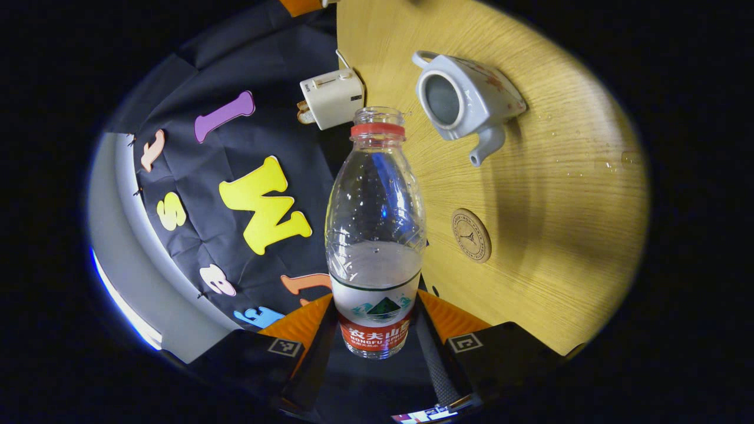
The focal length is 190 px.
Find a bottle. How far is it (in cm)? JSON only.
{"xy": [375, 221], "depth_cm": 9.0}
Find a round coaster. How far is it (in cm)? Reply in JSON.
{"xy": [469, 231], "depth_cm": 30.9}
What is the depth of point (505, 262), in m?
0.231
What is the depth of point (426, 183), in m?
0.399
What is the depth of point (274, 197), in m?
0.592
